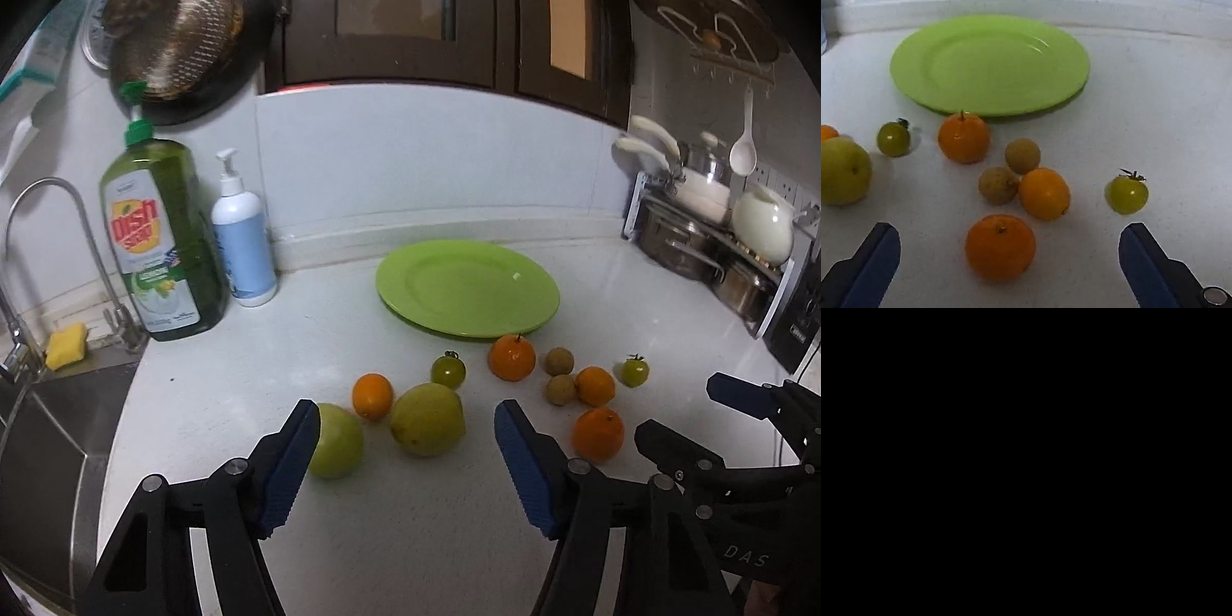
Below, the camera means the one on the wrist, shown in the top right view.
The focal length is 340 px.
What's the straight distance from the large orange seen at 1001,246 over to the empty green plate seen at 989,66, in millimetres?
approximately 239 mm

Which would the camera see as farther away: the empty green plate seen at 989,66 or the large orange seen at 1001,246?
the empty green plate

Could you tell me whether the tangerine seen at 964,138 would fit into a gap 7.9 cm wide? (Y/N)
Y

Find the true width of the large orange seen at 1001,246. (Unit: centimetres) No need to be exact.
approximately 4 cm

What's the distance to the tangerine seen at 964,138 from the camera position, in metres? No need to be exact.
approximately 0.25 m

